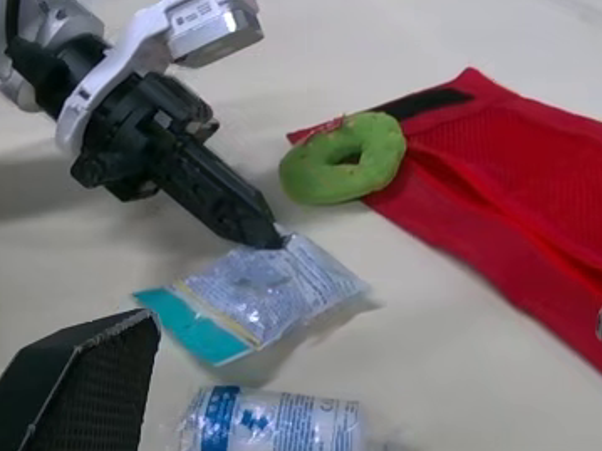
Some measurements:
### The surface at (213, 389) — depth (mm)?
247

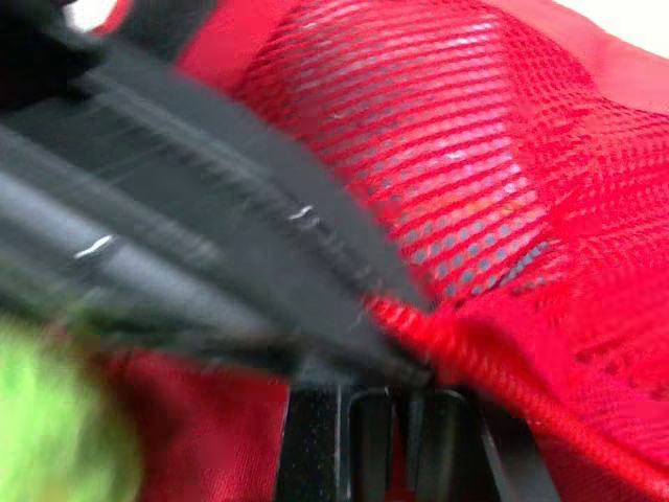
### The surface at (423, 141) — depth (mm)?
89

